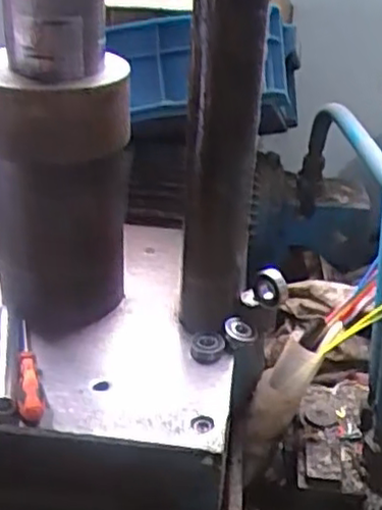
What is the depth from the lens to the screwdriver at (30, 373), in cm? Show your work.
Opposite edges: (25, 322), (24, 422)
True span across the view ~ 9.3 cm
Span in pixels = sqrt((25 - 24)**2 + (422 - 322)**2) = 100 px
Focal length ~ 700 px
Distance = focal length * true span / span in pixels = 700 * 9.3 / 100 = 65.1 cm
